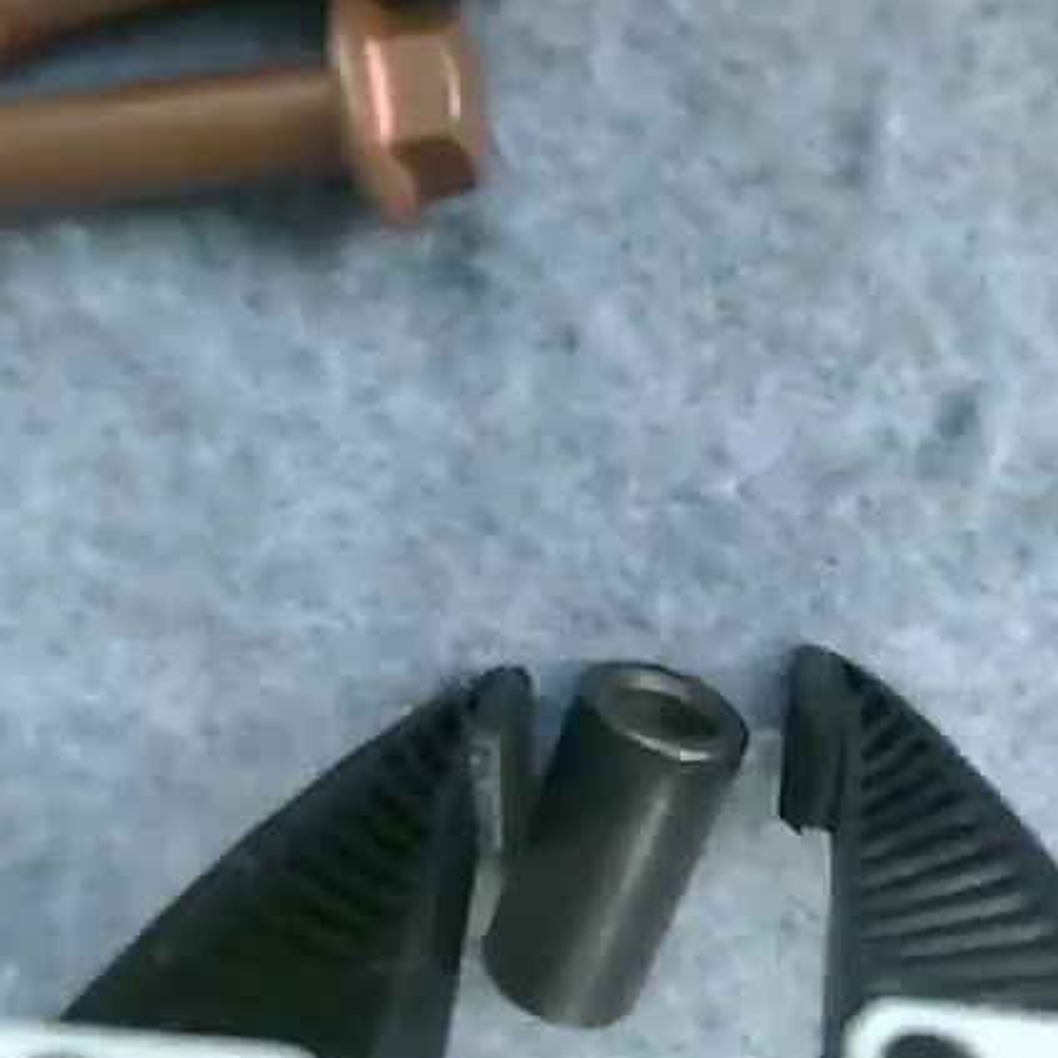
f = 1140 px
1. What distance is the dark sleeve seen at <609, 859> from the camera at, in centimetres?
Somewhere near 10.6 cm.
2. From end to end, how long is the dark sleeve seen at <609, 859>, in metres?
Estimated 0.035 m.
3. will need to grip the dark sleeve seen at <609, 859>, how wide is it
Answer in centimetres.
Maybe 1.7 cm.
